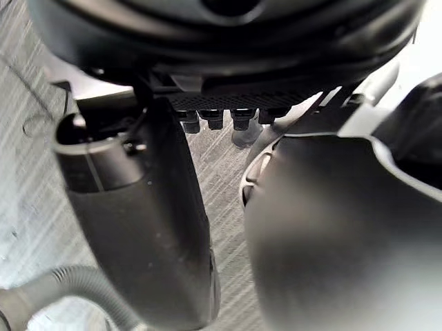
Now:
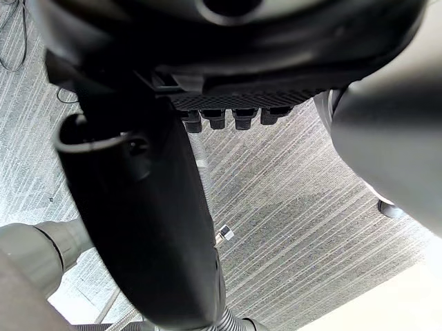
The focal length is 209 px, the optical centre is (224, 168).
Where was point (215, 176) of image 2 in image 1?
hidden
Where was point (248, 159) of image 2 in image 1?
[220, 188]
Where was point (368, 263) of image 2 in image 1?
hidden
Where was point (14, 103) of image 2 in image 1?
out of view
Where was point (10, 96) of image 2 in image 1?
out of view
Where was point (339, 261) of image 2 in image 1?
hidden
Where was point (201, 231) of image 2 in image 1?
on the gripper
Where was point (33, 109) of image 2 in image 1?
out of view
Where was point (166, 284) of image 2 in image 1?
on the gripper
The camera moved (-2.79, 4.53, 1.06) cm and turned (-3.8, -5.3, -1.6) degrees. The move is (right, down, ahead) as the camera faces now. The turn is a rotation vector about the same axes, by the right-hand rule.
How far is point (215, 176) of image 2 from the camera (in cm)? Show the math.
In image 1: hidden, so can't triangulate
Depth ≈ 66.3 cm
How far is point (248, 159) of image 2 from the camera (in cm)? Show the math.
In image 1: (220, 188)
Lens distortion: small
Without the rotation = (220, 188) rotated by (3.8, 5.3, 1.6) degrees = (239, 174)
Shift in y = 174 − 159 = 15 px
Pixels from centre = 174 − 168 = 6 px
Depth = (focal length × move down − pixels from centre × move ahead) ÷ shift = (209 × 4.53 − 6 × 1.06) ÷ 15 = (946.77 − 6.36) ÷ 15 = 940.41 ÷ 15 = 62.7 cm
